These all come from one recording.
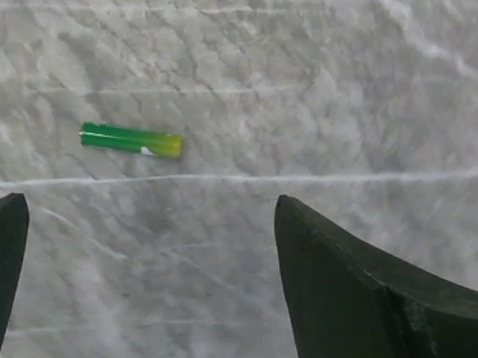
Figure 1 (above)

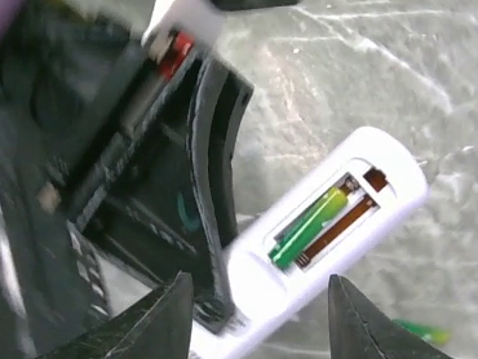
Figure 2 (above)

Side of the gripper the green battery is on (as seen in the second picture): right
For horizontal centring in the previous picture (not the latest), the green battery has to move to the right.
